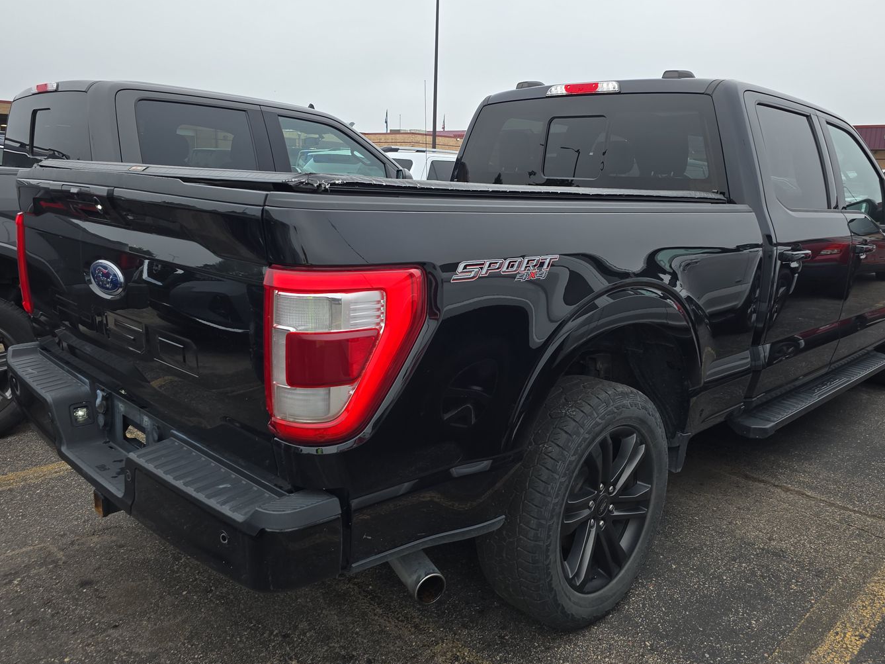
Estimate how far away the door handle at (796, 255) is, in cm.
306.1
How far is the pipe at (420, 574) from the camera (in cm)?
191.6
